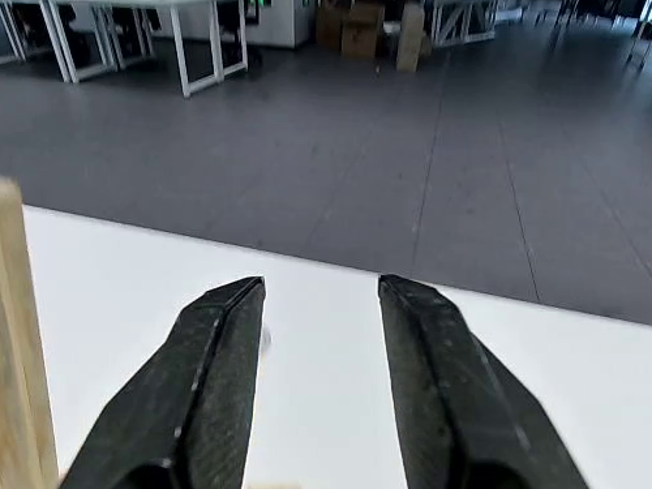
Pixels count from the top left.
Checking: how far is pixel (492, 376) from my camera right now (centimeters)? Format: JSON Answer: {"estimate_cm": 5.9}
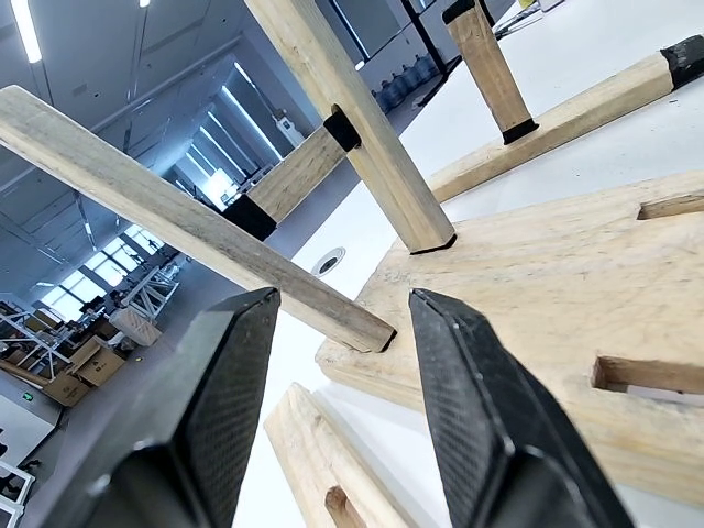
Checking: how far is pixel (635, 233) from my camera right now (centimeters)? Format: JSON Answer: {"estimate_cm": 14.5}
